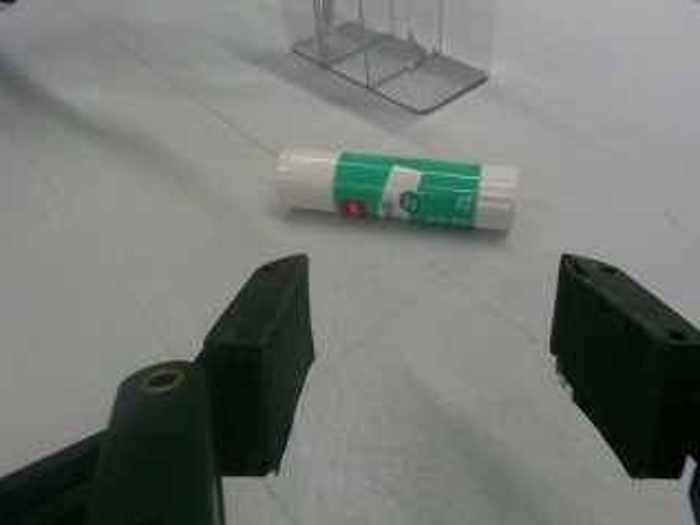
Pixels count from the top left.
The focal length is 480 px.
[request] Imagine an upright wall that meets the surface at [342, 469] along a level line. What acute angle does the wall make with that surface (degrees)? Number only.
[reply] 90
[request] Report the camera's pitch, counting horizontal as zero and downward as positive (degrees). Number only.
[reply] 48
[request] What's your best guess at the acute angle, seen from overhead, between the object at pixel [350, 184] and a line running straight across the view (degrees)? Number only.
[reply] 15
